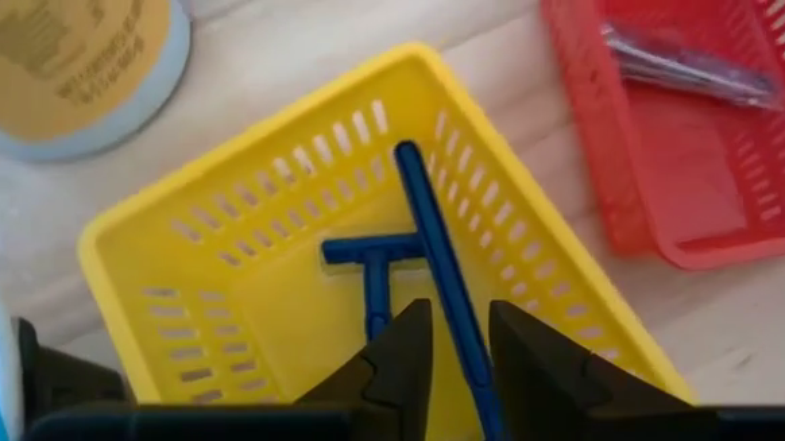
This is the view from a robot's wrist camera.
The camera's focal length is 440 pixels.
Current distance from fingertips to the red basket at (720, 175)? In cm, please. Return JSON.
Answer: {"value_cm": 13.4}
